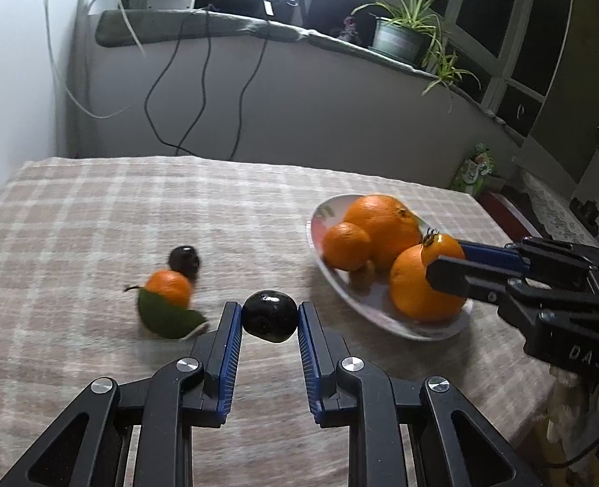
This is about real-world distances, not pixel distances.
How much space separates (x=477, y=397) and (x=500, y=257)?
14.1cm

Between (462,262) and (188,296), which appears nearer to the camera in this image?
(462,262)

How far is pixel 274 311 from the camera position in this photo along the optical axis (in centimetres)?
11.6

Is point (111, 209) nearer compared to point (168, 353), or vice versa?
point (168, 353)

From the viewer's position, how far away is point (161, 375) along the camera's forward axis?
0.07 metres

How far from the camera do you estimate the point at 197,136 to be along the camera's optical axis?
561 millimetres

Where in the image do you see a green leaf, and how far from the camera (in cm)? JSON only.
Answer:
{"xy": [168, 316], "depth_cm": 15.7}

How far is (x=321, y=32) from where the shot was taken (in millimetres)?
1075

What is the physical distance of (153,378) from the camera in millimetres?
67

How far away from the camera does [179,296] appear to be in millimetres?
165

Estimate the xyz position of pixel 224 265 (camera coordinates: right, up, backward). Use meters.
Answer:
(-0.062, -0.018, -0.228)

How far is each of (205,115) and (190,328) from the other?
50.1 centimetres

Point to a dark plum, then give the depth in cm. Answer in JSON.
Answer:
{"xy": [269, 317], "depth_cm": 11.5}

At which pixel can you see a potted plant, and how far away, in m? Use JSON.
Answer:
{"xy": [398, 36], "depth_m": 0.584}

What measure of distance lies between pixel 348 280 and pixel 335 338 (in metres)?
0.14

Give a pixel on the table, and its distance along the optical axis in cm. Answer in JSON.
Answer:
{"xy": [89, 216], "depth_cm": 21.4}

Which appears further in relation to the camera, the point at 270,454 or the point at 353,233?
the point at 353,233

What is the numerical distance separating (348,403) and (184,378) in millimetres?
47

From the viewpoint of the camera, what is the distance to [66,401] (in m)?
0.11

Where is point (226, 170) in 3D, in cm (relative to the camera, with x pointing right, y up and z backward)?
(-8.8, 8.9, -33.3)

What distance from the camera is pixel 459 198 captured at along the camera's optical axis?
51.9 centimetres
